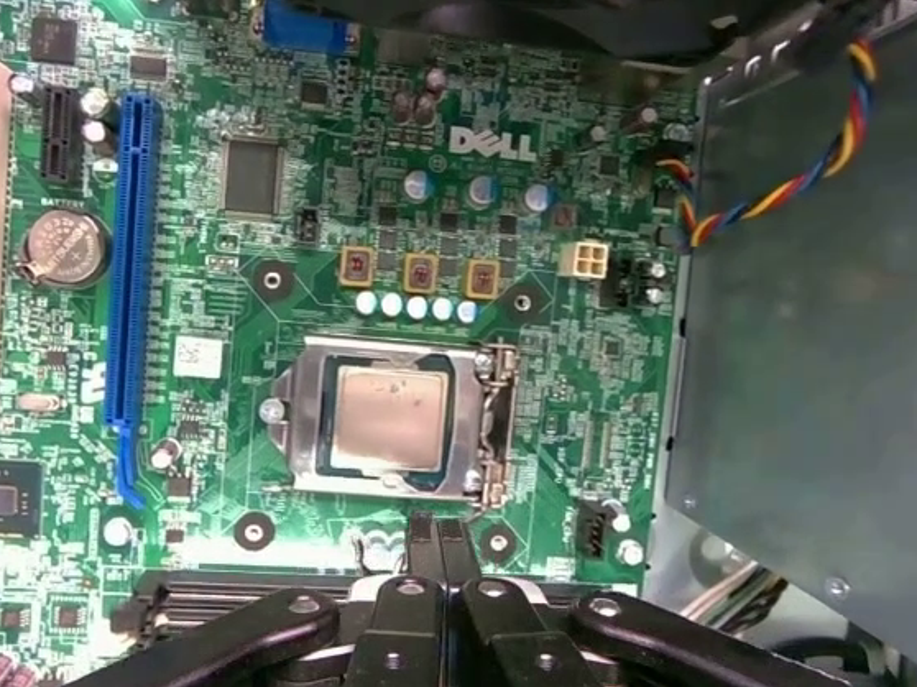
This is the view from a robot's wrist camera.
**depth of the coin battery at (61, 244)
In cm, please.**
17.8

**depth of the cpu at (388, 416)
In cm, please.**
19.1

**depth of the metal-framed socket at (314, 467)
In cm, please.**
19.2

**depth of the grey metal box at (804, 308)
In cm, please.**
16.3

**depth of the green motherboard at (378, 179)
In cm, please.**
19.3

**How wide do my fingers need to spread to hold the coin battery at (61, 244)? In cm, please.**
2.3

